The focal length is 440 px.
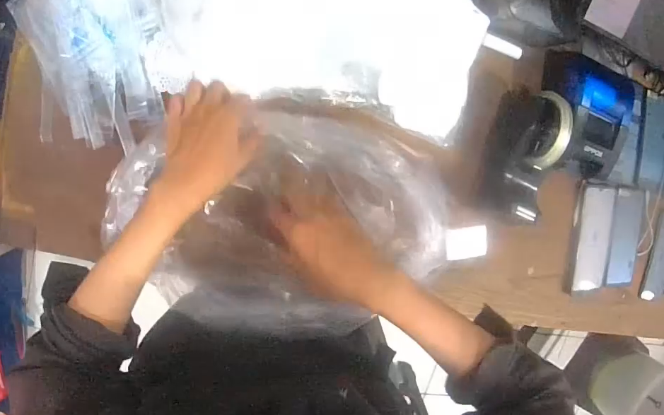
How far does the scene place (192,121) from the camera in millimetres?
384

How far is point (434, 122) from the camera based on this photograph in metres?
0.520

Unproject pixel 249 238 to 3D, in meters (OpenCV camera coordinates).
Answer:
(-0.089, 0.034, 0.466)

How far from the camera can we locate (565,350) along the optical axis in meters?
1.598

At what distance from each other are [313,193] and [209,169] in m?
0.150

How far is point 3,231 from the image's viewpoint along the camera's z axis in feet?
1.475

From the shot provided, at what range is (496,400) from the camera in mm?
350

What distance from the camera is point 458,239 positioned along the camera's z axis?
56.2 cm

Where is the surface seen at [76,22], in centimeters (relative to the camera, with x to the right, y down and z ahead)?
(-28.2, -22.3, 40.7)

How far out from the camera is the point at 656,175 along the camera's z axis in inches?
24.04

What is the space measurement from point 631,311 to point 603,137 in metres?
0.376

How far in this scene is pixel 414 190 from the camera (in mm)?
442

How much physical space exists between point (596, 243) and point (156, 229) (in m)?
0.623

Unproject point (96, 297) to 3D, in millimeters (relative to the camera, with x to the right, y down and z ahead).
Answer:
(-190, 71, 311)

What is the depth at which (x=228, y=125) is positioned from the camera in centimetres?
39.4
